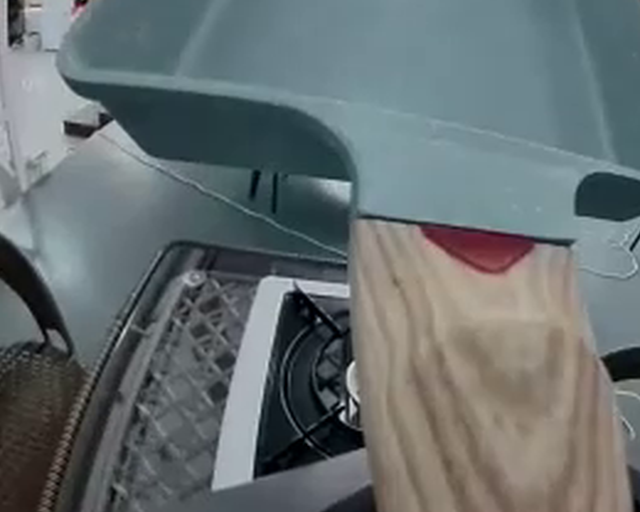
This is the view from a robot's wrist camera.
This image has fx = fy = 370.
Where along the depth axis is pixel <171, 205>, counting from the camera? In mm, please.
The camera is 1833 mm from pixel <171, 205>.

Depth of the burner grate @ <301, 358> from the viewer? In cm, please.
That's 39.5 cm.

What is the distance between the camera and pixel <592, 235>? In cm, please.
205.2 cm, roughly.

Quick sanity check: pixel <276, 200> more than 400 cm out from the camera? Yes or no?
No

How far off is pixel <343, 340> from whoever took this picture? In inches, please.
About 16.0 in from the camera.

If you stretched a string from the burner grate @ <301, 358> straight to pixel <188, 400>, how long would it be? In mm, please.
Estimated: 159 mm.

